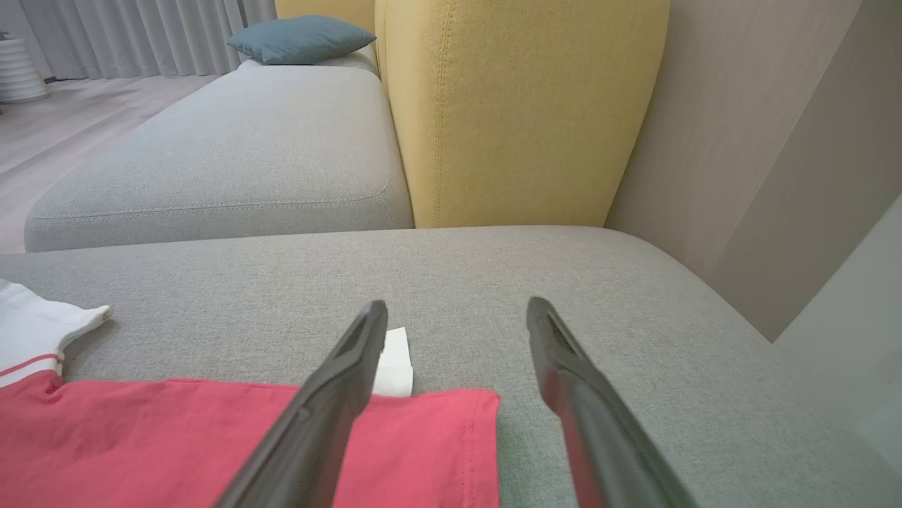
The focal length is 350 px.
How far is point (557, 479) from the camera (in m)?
0.18
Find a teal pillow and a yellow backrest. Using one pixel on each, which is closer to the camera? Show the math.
Teal pillow: pixel (299, 38), depth ≈ 129.7 cm
Yellow backrest: pixel (521, 106), depth ≈ 40.8 cm
Compare the depths: 40.8 < 129.7
Closer to the camera: yellow backrest
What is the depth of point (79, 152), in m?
1.47
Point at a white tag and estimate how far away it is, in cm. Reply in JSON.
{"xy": [394, 371], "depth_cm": 22.1}
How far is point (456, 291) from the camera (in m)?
0.29
